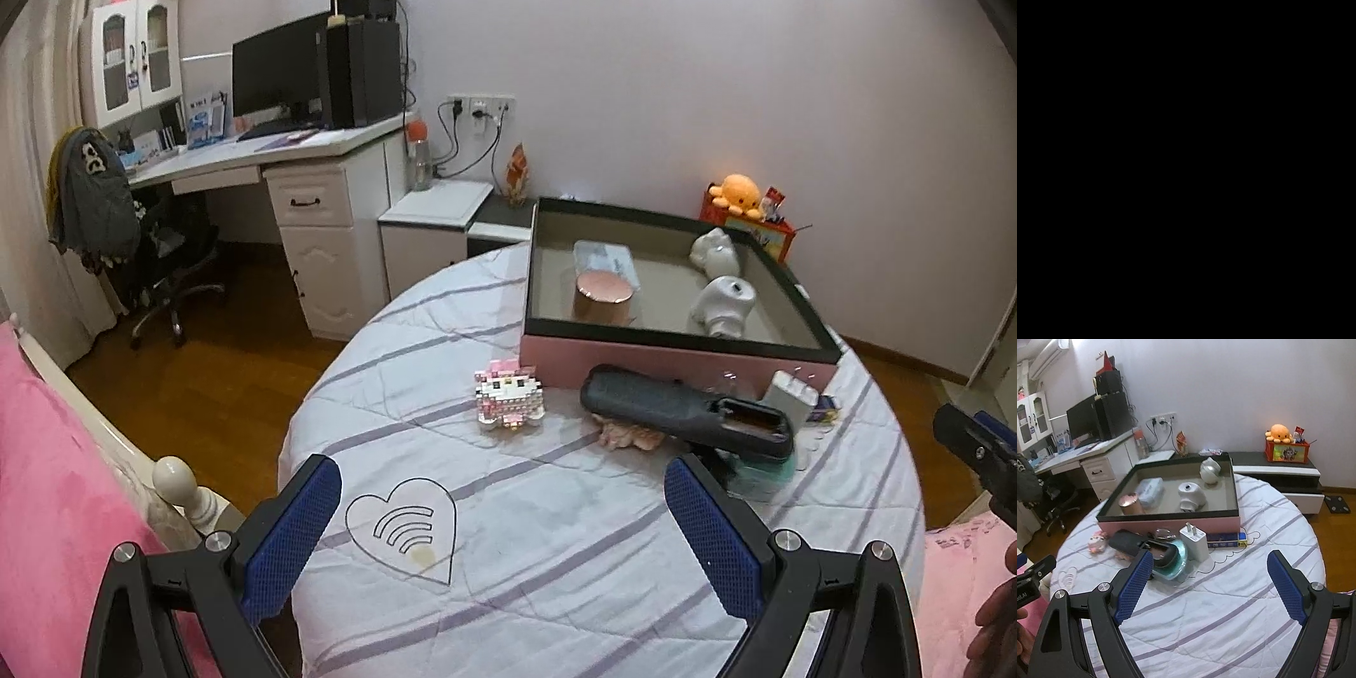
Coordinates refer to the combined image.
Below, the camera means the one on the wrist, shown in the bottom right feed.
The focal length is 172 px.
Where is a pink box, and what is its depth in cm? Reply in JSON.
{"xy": [1168, 524], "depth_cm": 28.3}
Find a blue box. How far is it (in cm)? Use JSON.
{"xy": [1226, 539], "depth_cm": 27.8}
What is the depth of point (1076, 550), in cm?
28.8
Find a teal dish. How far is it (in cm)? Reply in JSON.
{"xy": [1173, 561], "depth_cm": 22.2}
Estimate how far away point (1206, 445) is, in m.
1.406
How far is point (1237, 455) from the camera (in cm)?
133.0
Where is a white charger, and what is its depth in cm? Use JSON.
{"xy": [1194, 543], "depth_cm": 24.1}
